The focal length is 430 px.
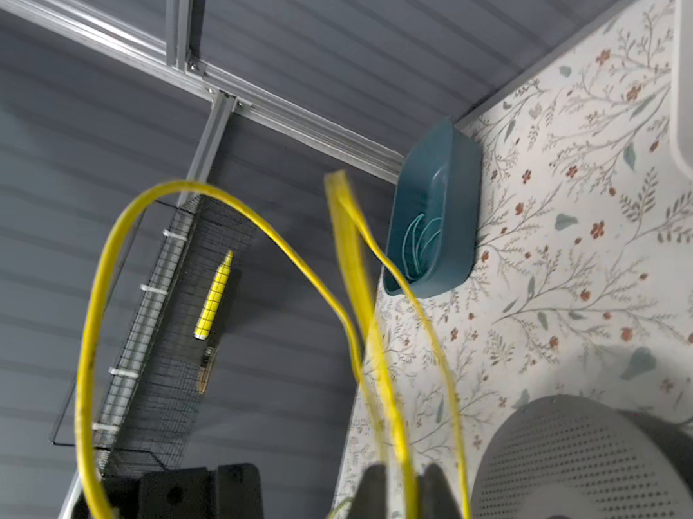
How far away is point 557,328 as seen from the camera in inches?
15.84

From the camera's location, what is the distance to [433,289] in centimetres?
58.3

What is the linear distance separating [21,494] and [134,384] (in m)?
0.18

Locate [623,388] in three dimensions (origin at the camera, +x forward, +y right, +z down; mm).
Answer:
(322, 221, 97)

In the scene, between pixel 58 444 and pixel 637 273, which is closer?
pixel 637 273

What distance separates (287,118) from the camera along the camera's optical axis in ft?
2.87

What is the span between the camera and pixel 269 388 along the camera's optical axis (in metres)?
0.81

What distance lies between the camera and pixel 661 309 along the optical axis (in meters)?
0.31

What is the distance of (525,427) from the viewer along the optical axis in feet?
1.06

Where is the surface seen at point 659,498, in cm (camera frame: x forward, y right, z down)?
(22.1, 17.2, 12.3)

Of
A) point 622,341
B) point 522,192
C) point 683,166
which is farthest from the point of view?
point 522,192

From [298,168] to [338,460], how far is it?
53.5cm

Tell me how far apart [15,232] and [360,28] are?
58.9cm

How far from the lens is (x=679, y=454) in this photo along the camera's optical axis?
10.06 inches

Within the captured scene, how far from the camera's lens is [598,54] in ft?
1.45

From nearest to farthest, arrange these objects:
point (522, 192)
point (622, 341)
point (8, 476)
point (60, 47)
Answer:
point (622, 341), point (522, 192), point (8, 476), point (60, 47)

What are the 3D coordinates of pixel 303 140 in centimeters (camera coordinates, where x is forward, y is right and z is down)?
(89.8, -8.3, -22.9)

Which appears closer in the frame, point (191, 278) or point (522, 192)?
point (522, 192)

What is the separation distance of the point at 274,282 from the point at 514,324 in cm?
49.6

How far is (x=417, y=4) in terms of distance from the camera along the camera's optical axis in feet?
1.84

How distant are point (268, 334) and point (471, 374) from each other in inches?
16.88

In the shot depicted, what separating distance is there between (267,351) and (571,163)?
0.60 meters

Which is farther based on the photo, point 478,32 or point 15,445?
point 15,445
